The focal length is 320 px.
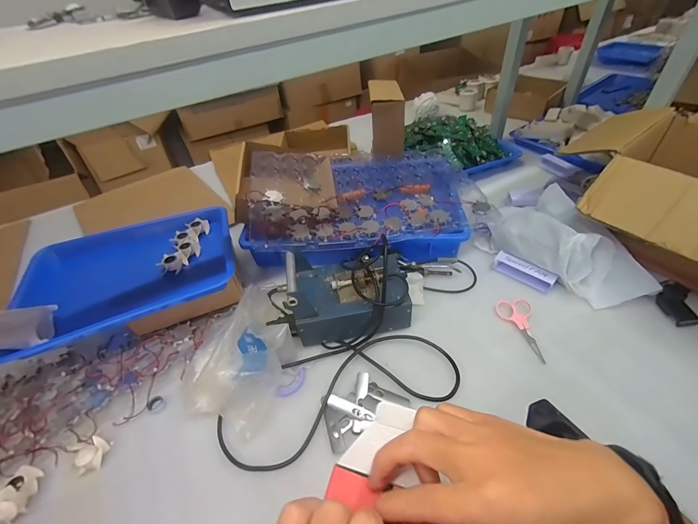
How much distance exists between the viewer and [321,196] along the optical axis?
0.640m

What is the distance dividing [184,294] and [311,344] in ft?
0.792

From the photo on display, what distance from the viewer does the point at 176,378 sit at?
50.4 cm

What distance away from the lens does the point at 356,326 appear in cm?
50.7

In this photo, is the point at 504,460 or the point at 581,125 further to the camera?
the point at 581,125

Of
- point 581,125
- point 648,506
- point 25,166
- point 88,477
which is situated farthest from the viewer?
point 25,166

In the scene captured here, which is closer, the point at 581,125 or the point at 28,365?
the point at 28,365

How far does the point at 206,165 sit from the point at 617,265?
1.042 metres

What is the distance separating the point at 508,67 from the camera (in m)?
0.815

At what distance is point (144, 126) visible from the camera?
1.608 metres

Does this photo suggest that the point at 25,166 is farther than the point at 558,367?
Yes

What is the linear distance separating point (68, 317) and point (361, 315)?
45.3 cm

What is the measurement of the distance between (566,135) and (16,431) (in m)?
1.230

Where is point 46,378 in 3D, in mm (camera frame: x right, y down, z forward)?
(-479, 185, 513)

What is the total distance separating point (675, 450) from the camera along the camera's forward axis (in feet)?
1.294

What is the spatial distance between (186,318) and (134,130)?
1.499 meters

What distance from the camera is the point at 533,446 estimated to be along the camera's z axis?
0.204 m

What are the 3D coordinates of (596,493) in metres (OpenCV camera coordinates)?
(0.142, 0.133, 0.186)

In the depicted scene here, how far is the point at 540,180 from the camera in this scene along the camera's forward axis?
0.791 metres

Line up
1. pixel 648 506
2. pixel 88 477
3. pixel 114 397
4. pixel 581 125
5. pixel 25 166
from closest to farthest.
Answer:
pixel 648 506 → pixel 88 477 → pixel 114 397 → pixel 581 125 → pixel 25 166

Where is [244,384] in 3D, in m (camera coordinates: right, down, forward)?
(-0.141, 0.165, 0.439)

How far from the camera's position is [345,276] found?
21.10 inches

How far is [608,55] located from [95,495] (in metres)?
1.986
